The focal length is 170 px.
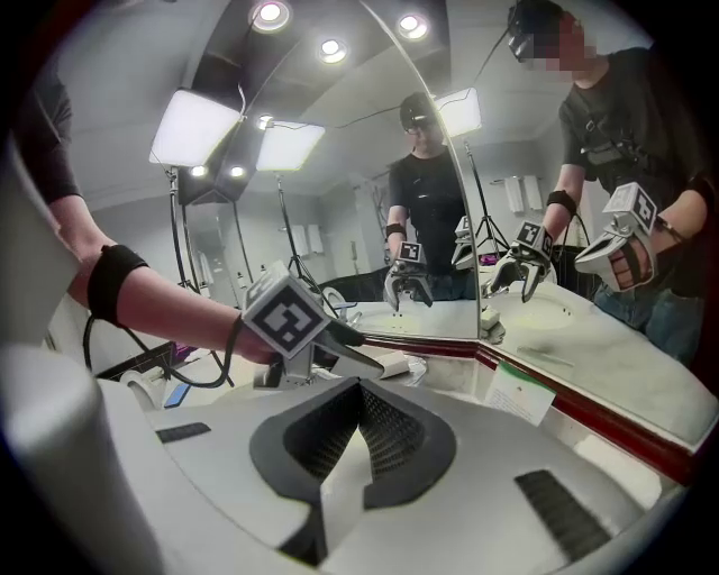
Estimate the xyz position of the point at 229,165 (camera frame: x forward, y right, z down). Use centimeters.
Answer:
(82.2, -89.1, -85.0)

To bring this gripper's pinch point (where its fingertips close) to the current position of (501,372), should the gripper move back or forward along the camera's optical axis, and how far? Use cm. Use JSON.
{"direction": "forward", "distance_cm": 7.6}

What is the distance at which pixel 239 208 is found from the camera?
1400 millimetres

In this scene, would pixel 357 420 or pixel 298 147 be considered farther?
pixel 298 147

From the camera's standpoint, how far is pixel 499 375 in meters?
0.185

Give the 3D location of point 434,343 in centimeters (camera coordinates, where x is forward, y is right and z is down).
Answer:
(30.7, 14.2, 10.2)

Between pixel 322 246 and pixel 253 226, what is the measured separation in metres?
0.899

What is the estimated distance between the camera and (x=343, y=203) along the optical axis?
6.661 feet

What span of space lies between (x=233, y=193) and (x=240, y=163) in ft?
1.477

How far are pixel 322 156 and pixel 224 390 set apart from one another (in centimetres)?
212.3

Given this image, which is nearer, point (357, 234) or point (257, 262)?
point (257, 262)

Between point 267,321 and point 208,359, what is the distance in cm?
99.2

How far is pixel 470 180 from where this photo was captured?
4.852 ft

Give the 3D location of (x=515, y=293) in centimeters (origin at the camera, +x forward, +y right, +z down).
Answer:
(69.3, 78.9, 1.6)

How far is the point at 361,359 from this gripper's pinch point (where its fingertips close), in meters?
0.119

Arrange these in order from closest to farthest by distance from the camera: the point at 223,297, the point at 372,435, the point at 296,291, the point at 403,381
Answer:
1. the point at 372,435
2. the point at 296,291
3. the point at 403,381
4. the point at 223,297

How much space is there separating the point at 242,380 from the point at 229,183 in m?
1.414

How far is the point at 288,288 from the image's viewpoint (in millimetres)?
153

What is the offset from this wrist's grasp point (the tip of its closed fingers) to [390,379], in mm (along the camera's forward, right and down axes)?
(198, 64, 119)

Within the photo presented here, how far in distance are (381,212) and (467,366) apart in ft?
7.565

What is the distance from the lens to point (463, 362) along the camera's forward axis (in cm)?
27.7

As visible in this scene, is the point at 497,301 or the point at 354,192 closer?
the point at 497,301

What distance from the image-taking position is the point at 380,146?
5.159 ft

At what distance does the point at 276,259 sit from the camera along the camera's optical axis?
1.703 m

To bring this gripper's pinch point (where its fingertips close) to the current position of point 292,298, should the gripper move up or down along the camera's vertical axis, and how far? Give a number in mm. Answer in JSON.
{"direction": "up", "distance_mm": 46}

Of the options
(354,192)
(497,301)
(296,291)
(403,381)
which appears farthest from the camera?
(354,192)

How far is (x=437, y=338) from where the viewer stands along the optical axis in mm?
305
